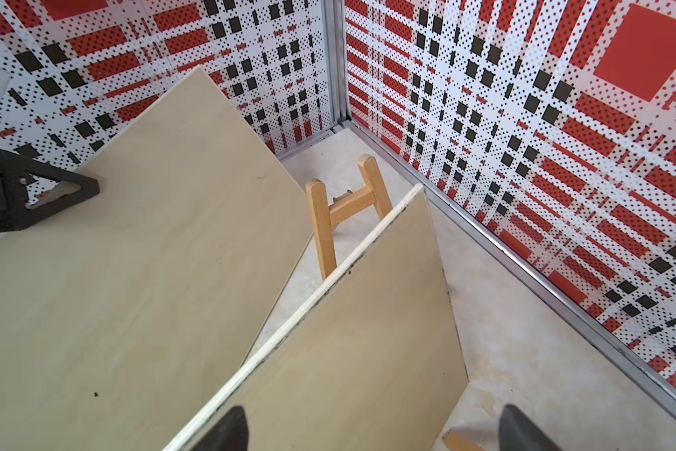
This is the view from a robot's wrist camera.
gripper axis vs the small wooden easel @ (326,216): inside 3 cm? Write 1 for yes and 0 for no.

0

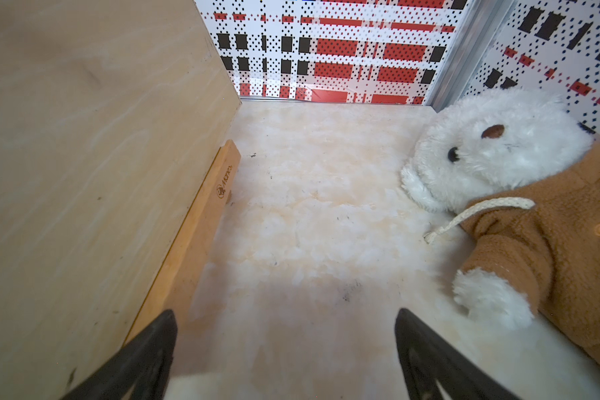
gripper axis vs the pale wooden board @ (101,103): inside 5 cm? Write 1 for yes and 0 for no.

0

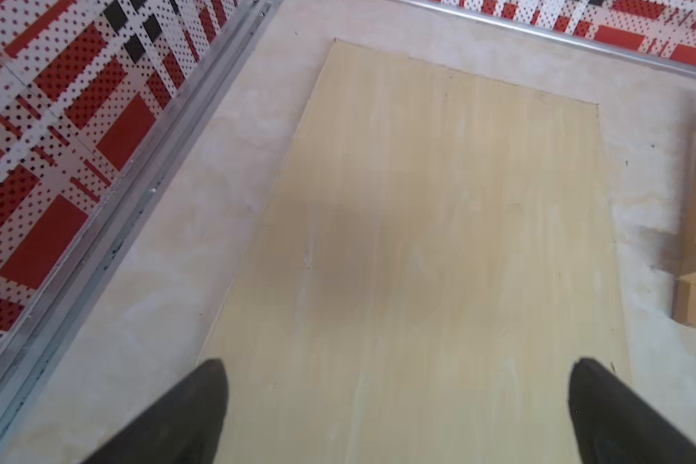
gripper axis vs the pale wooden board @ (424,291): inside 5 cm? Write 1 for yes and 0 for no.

0

